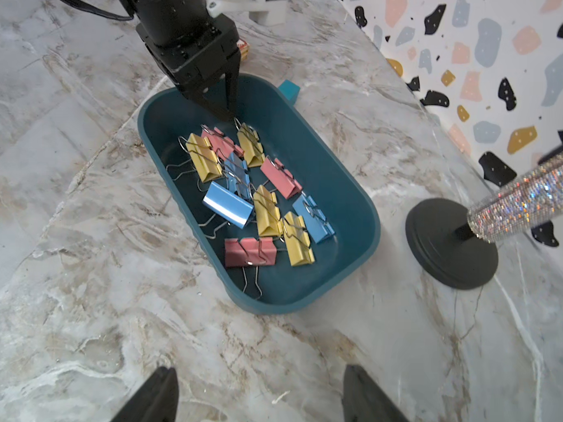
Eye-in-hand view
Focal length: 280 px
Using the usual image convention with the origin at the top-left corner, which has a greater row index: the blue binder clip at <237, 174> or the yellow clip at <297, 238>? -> The yellow clip
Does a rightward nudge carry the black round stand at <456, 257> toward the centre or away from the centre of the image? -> Away from the centre
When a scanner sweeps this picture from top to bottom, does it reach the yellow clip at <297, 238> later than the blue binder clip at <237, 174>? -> Yes
